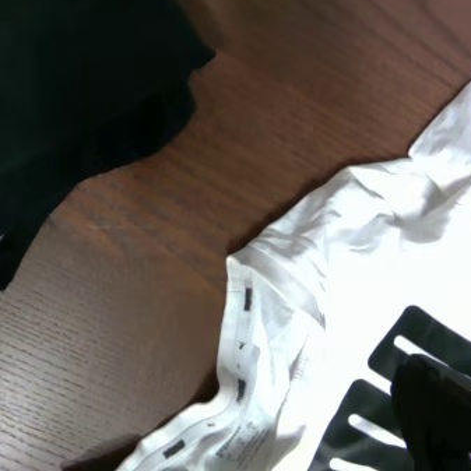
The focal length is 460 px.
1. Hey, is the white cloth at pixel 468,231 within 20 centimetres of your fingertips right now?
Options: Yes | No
No
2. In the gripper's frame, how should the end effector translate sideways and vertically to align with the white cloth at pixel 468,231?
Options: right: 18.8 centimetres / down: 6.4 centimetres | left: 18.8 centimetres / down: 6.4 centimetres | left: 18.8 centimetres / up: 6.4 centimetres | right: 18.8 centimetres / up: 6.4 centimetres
right: 18.8 centimetres / down: 6.4 centimetres
